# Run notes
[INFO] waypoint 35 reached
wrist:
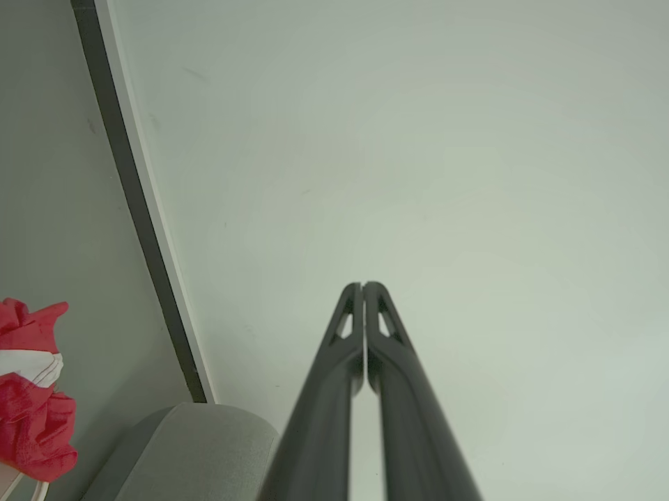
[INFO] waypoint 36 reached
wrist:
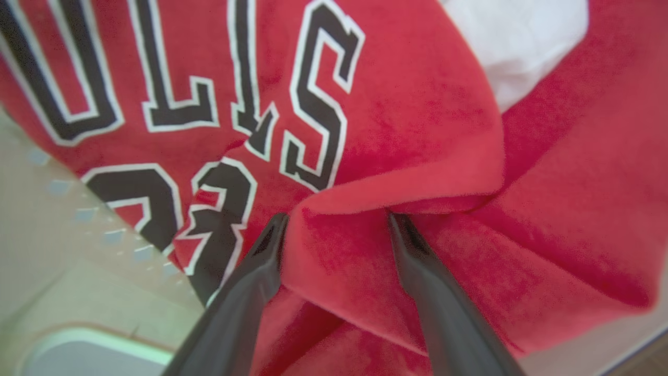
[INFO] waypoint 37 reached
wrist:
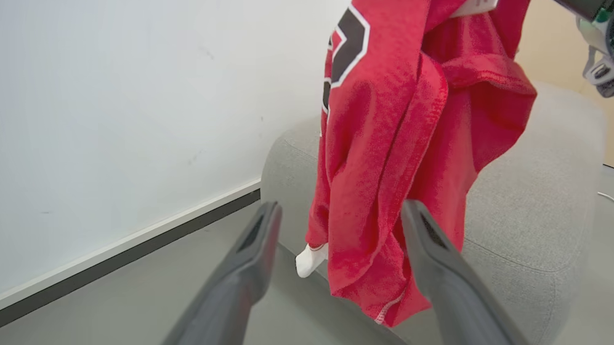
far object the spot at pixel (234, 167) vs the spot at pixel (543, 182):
The spot at pixel (234, 167)
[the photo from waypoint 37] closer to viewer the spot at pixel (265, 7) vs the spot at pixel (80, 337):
The spot at pixel (80, 337)
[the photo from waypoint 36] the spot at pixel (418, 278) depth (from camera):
3.0 inches
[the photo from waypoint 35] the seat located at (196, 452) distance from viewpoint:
23.6 inches
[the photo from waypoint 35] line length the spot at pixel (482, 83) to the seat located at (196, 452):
32.2 inches
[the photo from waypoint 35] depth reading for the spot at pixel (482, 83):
22.4 inches
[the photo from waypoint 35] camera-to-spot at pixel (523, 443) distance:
37.1 inches
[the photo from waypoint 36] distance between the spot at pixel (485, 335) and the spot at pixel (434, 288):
0.7 inches
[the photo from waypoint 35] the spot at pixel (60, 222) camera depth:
22.5 inches
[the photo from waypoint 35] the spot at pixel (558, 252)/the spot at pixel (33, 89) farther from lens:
The spot at pixel (558, 252)
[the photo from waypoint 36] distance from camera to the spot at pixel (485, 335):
2.3 inches
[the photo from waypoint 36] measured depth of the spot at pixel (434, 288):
2.8 inches
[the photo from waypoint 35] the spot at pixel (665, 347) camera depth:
29.6 inches
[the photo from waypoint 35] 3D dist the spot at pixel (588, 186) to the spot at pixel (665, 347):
20.1 inches
